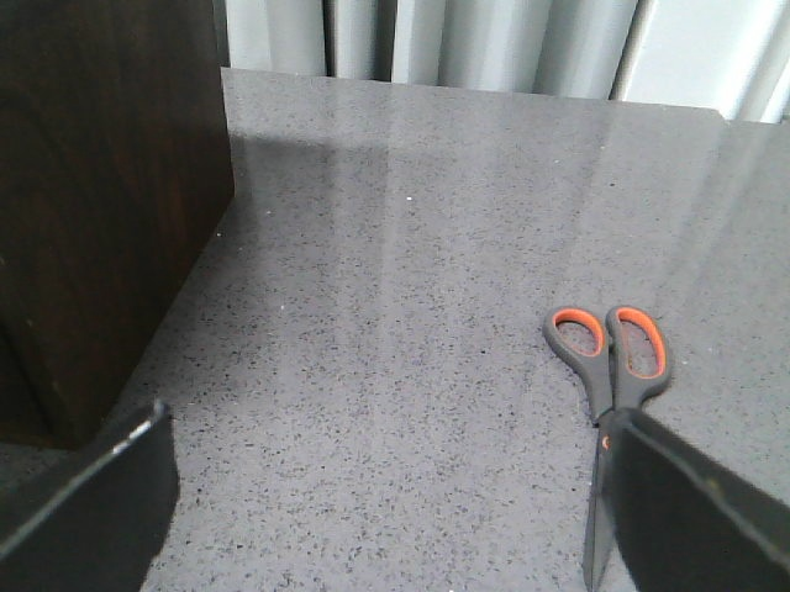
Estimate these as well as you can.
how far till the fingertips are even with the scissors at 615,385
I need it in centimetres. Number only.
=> 21.0
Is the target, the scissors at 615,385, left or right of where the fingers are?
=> right
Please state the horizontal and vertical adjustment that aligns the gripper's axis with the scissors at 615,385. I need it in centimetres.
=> right: 12.8, down: 10.9
